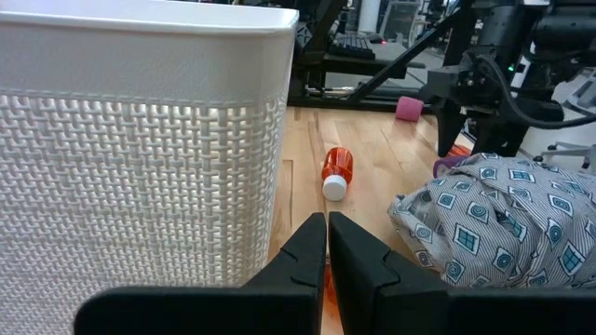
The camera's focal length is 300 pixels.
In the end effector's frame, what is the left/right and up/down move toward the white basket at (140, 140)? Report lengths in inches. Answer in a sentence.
For the TCP to aim directly at the white basket at (140, 140), the required in-plane correction is 2.8 in left and 1.1 in up.
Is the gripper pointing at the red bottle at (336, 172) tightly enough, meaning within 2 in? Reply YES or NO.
NO
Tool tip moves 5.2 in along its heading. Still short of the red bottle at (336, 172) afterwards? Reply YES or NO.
YES
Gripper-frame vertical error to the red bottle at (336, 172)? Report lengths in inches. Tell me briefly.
Go 3.3 in down.
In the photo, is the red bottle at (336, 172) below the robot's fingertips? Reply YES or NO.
NO.
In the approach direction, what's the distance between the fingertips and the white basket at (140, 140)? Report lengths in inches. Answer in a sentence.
The remaining forward travel before the fingers are even with the white basket at (140, 140) is 0.6 in.
